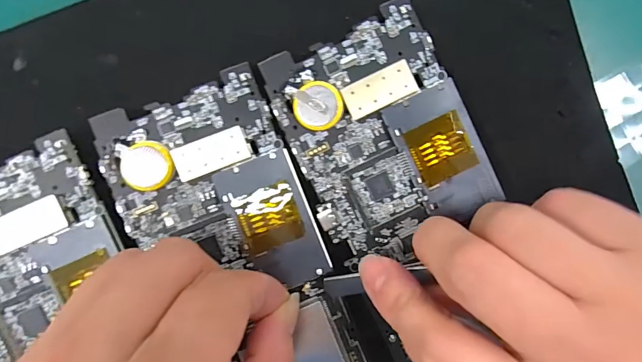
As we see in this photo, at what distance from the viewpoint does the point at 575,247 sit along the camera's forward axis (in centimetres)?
11.0

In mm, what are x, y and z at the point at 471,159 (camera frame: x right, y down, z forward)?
(64, -9, 158)

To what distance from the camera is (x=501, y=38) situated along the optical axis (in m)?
0.161

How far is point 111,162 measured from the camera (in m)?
0.174

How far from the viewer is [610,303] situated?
0.103 m

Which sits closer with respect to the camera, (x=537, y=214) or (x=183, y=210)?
(x=537, y=214)

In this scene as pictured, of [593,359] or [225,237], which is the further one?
[225,237]

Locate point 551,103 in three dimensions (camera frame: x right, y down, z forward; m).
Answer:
(0.104, -0.035, 0.163)

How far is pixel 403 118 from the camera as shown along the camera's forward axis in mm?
159

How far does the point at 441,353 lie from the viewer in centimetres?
11.7

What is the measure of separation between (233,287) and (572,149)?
15.2 cm

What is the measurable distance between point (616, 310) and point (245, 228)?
0.135 metres

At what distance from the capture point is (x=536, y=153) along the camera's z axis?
6.51 inches

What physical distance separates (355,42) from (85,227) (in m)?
0.136

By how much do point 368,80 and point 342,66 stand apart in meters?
0.013

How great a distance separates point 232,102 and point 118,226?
70 millimetres

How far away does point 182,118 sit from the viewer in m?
0.172

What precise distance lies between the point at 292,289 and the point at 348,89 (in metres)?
0.088

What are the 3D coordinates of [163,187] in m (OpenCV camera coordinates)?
(-0.065, 0.002, 0.174)

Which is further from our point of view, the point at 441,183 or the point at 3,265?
the point at 3,265

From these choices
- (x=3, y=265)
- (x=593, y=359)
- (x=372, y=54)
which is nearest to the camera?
(x=593, y=359)

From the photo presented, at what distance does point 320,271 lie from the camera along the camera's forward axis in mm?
172

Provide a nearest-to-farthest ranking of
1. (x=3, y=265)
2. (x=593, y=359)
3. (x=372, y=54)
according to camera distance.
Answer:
(x=593, y=359) → (x=372, y=54) → (x=3, y=265)
